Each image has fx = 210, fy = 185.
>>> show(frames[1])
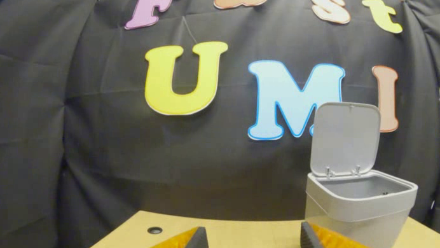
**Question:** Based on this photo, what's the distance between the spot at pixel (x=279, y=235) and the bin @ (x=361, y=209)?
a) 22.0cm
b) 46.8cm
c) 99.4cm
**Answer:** b) 46.8cm

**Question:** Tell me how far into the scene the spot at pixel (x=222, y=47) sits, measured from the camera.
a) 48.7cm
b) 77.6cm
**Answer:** b) 77.6cm

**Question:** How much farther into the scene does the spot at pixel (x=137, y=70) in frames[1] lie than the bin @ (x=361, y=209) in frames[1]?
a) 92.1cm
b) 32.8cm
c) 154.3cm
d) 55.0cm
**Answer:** d) 55.0cm

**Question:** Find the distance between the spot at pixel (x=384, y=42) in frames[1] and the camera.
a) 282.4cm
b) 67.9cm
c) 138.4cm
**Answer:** b) 67.9cm

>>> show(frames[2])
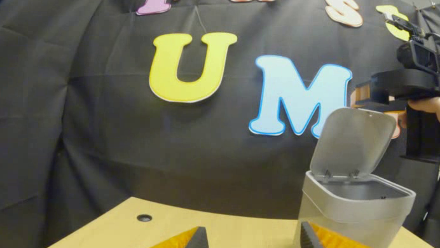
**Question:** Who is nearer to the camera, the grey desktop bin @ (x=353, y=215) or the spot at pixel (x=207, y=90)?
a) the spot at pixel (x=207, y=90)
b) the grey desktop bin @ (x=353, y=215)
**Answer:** b) the grey desktop bin @ (x=353, y=215)

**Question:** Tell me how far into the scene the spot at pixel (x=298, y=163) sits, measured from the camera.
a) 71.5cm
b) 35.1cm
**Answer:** a) 71.5cm

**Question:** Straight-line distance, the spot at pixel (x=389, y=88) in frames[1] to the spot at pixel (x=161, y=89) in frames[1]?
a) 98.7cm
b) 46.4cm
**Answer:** a) 98.7cm

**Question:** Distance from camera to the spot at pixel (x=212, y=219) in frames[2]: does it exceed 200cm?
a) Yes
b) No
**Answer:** b) No

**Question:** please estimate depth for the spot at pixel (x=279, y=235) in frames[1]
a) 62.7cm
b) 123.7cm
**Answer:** a) 62.7cm

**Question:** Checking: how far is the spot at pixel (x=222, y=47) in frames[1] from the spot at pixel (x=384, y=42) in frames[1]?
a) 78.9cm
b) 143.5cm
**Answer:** a) 78.9cm

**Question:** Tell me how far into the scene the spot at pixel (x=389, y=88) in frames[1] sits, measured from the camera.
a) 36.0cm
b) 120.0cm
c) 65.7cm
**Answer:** c) 65.7cm

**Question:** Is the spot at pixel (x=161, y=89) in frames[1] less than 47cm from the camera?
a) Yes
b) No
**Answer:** b) No

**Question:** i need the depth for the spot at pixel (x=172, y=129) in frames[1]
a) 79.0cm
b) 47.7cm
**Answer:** a) 79.0cm

